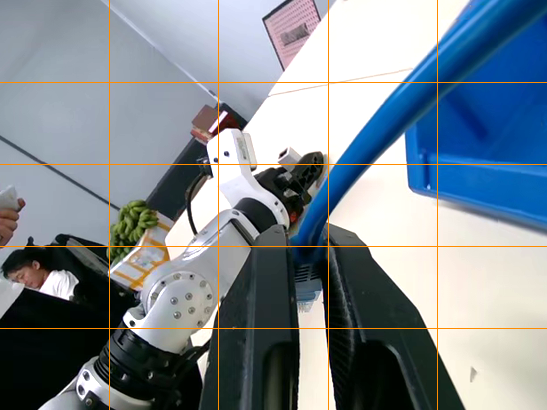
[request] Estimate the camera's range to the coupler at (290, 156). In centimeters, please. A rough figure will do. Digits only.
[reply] 42
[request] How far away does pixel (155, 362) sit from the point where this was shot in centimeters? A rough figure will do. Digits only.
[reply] 26
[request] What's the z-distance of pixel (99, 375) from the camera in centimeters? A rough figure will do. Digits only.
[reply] 26
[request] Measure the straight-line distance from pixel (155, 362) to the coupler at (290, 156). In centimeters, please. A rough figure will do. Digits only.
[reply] 26
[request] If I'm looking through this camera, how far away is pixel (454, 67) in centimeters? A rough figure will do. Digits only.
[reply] 5
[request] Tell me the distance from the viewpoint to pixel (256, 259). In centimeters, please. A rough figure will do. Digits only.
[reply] 7
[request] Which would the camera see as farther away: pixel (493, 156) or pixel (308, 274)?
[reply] pixel (493, 156)
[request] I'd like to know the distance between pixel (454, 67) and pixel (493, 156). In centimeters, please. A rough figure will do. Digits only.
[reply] 21
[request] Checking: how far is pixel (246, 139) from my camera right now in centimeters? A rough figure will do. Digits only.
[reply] 35
